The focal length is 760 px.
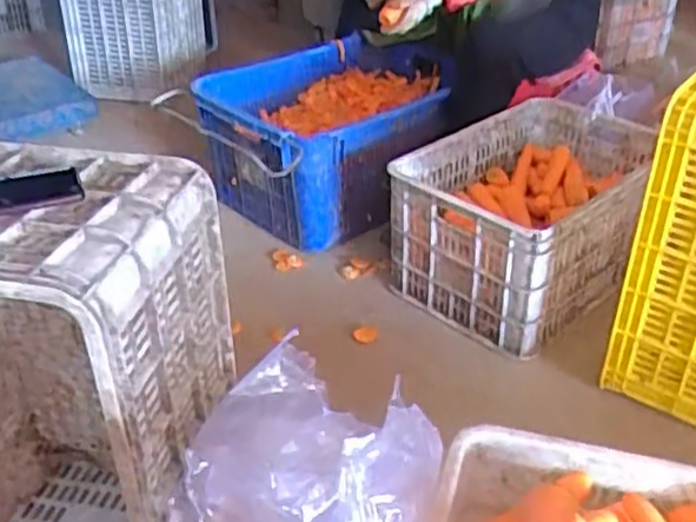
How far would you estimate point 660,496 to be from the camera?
77.7 centimetres

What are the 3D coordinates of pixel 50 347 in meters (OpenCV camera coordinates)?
(-0.398, 0.114, 1.046)

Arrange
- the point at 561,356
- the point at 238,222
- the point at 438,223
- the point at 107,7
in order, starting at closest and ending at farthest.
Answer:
1. the point at 438,223
2. the point at 561,356
3. the point at 238,222
4. the point at 107,7

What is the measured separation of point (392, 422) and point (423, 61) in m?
1.243

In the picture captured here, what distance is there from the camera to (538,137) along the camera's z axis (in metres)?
1.628

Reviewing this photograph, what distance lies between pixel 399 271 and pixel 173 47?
3.820 ft

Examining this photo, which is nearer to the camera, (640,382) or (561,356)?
(640,382)

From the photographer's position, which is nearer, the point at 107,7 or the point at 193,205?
the point at 193,205

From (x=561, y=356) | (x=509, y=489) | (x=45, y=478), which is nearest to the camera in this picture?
(x=509, y=489)

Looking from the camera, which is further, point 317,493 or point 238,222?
point 238,222

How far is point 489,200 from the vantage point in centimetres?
163.6

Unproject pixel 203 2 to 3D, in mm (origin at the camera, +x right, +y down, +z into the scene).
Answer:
(-448, -803, 2357)

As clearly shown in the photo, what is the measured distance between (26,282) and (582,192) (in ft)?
3.971

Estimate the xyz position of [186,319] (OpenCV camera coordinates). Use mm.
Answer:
(-173, 63, 831)

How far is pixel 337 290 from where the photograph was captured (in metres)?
1.537

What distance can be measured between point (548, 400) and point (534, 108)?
2.178ft

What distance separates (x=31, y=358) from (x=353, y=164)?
0.699 meters

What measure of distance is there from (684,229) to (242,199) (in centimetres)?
91.7

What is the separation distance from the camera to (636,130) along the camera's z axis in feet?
5.108

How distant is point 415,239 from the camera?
1.377 meters

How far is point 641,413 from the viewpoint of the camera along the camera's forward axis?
123.7 centimetres

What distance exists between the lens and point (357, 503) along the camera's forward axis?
2.200ft

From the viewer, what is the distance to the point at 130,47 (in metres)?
2.289
